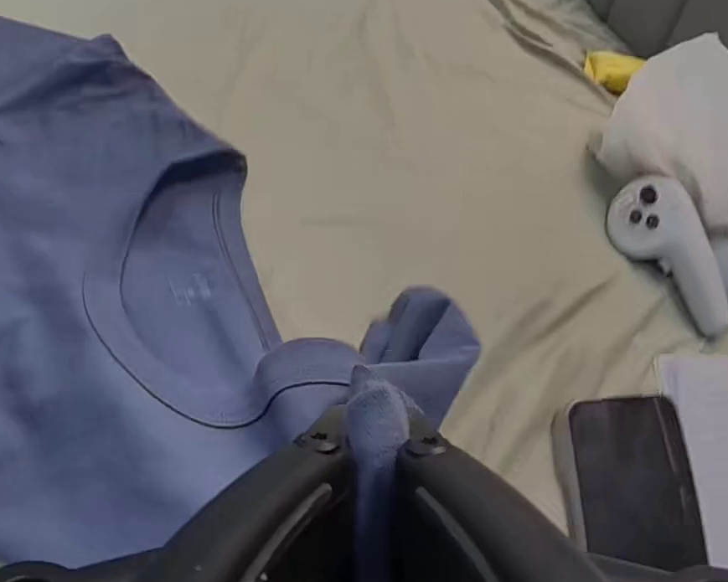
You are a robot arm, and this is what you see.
Question: whats closer to the camera the point at (245, 129) or the point at (396, 551)
Tell me briefly.
Answer: Pretty sure it's the point at (396, 551).

Question: Depth of the point at (255, 0) from the viewer? Tell me briefly.
Answer: 43.8 centimetres or so.

Question: which of the point at (347, 321) and the point at (608, 141) does the camera see from farther away
Tell me briefly.
Answer: The point at (608, 141) is more distant.

Question: Would the point at (667, 18) be farther from the viewpoint than the point at (301, 74)? Reply YES or NO.
Answer: YES.

